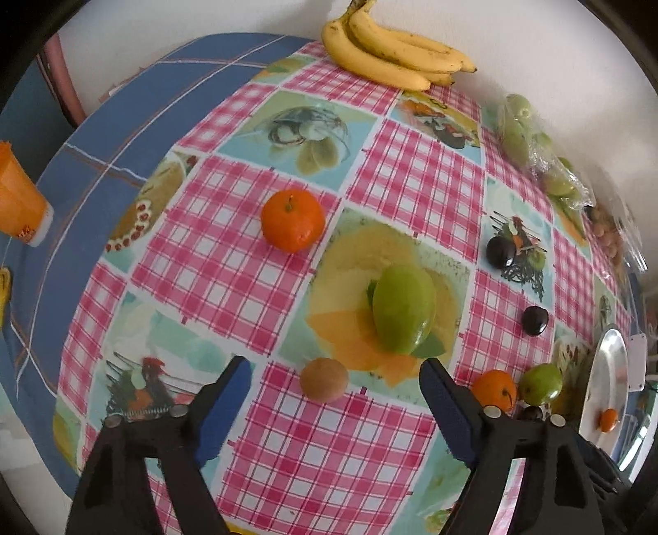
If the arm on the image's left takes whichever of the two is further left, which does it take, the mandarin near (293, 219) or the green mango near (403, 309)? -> The mandarin.
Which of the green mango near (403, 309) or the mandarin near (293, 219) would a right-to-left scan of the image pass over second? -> The mandarin.
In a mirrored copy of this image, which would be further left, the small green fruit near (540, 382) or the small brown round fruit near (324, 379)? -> The small green fruit.
